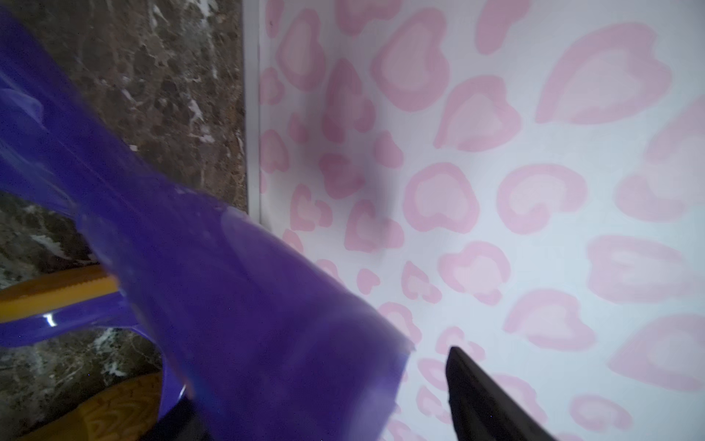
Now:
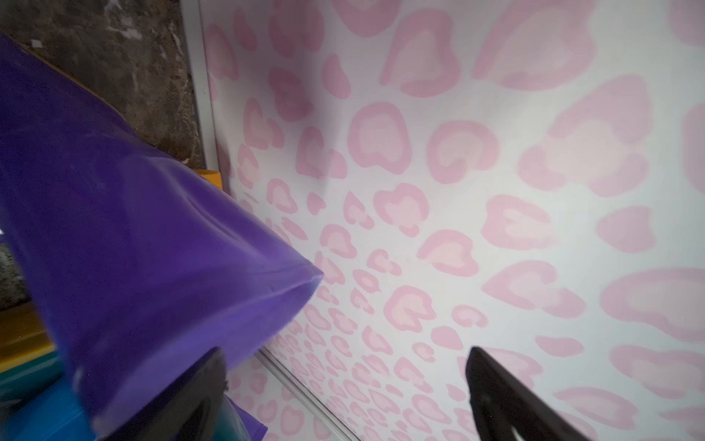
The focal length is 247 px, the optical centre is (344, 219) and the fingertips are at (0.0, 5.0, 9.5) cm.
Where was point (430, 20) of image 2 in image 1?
[480, 84]
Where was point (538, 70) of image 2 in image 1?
[610, 101]
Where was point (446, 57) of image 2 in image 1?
[503, 112]
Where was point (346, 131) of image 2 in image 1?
[401, 197]
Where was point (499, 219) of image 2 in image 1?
[608, 266]
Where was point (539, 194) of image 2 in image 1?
[653, 227]
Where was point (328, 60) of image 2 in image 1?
[380, 137]
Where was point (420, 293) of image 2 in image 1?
[517, 383]
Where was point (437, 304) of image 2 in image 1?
[544, 399]
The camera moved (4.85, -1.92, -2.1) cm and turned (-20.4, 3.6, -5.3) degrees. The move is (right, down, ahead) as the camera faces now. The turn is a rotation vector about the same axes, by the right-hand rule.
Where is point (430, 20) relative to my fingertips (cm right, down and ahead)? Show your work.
Match in image 1: (480, 84)
Lens distortion: small
Corrected for the turn = (480, 84) rotated by (20.4, -3.6, 5.3) degrees = (518, -37)
Shift in x = 518 - 430 = 88 px
Pixels from centre = 518 - 344 = 174 px
Depth = (focal length · move right - pixels from centre · move ahead) / shift = (247 · 4.85 - 174 · (-2.1)) / 88 = (1197.95 - (-365.4)) / 88 = 1563.35 / 88 = 17.8 cm
Right of the camera ≈ 6.2 cm
Down from the camera ≈ -13.6 cm
Offset = (right, down, depth) - fingertips = (6.2, -13.6, 17.8) - (0.0, 5.0, 9.5) = (6.2, -18.6, 8.3) cm
Would the fingertips close on that exact spot? no
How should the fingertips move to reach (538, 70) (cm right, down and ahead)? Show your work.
Match in image 1: (610, 101)
Lens distortion: small
Corrected for the turn = (610, 101) rotated by (20.4, -3.6, 5.3) degrees = (654, 13)
Shift in x = 654 - 538 = 116 px
Pixels from centre = 654 - 344 = 310 px
Depth = (focal length · move right - pixels from centre · move ahead) / shift = (247 · 4.85 - 310 · (-2.1)) / 116 = (1197.95 - (-651)) / 116 = 1848.95 / 116 = 15.9 cm
Right of the camera ≈ 12.6 cm
Down from the camera ≈ -9.1 cm
Offset = (right, down, depth) - fingertips = (12.6, -9.1, 15.9) - (0.0, 5.0, 9.5) = (12.6, -14.1, 6.4) cm
Would the fingertips close on that exact spot? no
